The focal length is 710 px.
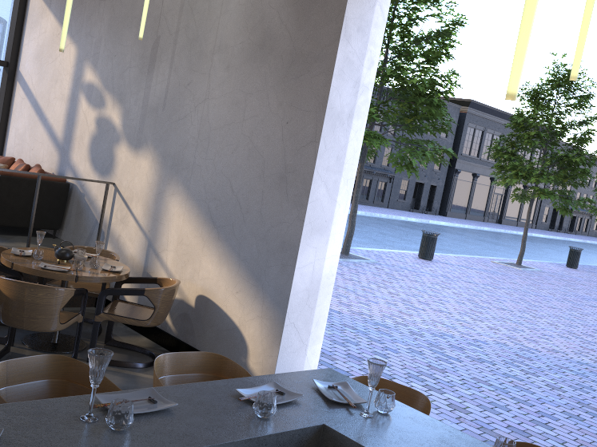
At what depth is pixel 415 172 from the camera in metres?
15.4

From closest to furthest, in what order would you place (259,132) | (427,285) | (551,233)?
1. (259,132)
2. (427,285)
3. (551,233)

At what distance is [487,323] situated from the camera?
11670mm

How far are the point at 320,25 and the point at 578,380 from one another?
594 cm

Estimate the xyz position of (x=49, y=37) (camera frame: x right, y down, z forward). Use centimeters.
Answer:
(-322, -242, 928)

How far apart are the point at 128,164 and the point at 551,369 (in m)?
6.01

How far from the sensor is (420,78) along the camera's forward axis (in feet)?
50.3

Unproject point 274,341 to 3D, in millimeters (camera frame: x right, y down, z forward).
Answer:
(-195, 966, 5831)

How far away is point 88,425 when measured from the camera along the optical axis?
2.30 m

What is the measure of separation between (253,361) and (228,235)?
1147 millimetres

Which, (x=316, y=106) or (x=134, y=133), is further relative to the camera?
(x=134, y=133)

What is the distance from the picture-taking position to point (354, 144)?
5.90m

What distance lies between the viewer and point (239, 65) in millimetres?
6424

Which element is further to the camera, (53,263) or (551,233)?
(551,233)

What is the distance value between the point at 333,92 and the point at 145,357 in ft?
9.73

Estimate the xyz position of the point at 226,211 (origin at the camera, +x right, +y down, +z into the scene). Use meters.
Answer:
(-0.65, -0.11, 6.40)

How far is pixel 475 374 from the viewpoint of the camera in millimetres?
8294

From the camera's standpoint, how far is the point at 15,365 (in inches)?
115

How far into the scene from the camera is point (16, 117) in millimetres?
9838

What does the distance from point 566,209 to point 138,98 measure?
16.9m

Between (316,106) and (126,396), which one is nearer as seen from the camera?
(126,396)

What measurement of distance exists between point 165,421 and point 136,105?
5704mm

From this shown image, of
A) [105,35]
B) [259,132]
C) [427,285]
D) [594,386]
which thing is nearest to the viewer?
[259,132]
